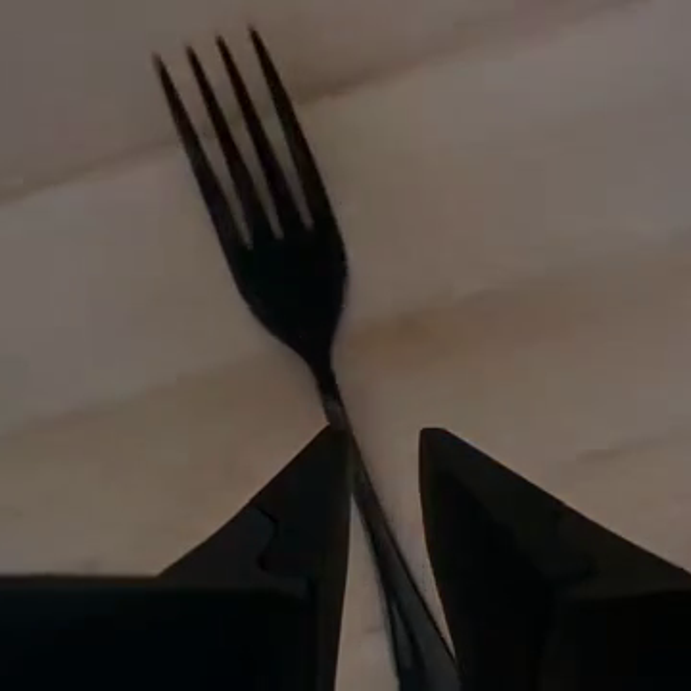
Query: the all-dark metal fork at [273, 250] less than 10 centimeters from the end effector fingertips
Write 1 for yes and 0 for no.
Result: 1
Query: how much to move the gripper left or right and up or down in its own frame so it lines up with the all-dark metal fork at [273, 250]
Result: 2.3 centimeters left, 3.0 centimeters up
